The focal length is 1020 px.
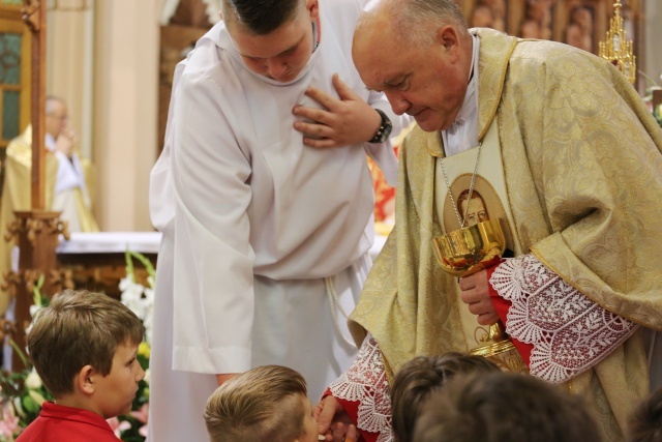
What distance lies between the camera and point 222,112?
297 centimetres

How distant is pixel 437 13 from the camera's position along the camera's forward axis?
257 centimetres

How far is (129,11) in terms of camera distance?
1198 centimetres

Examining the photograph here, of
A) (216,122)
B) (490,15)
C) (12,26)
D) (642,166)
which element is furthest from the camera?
(12,26)

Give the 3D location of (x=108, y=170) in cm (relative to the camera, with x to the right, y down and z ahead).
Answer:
(-262, -60, 1205)

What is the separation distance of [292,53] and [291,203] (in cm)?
46

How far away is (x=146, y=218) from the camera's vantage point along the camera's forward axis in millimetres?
12125

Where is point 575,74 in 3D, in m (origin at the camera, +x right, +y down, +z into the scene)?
(0.60, -0.36, 2.52)

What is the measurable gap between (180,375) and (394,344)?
0.77m

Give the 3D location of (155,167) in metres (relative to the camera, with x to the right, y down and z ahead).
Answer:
(-0.56, -0.17, 3.30)

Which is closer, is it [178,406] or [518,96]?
[518,96]

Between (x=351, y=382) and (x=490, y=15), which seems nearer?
(x=351, y=382)

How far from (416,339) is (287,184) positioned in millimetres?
601

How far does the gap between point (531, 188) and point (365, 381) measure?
689 millimetres

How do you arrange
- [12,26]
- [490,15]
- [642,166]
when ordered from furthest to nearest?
[12,26] → [490,15] → [642,166]

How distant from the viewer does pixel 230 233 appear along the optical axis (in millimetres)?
2934

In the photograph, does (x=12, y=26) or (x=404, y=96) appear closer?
(x=404, y=96)

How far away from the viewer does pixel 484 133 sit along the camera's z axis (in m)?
2.68

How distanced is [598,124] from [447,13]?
1.55 feet

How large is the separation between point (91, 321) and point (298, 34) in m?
0.98

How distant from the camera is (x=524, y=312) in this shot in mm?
2484

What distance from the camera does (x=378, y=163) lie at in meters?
3.30

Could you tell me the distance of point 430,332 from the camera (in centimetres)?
281
